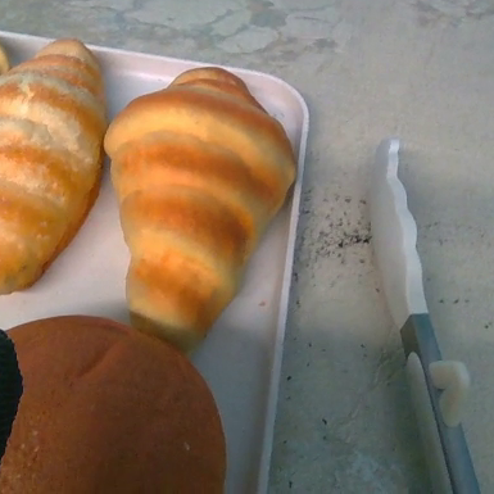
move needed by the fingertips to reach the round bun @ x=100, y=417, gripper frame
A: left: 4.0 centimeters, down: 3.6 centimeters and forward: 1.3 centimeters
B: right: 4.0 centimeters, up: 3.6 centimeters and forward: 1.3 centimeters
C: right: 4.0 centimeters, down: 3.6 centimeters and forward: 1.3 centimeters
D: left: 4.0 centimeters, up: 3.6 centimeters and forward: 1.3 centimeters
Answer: A
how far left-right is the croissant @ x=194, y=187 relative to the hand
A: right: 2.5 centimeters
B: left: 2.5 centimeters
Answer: B
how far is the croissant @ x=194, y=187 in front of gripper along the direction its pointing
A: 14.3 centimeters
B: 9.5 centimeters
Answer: B
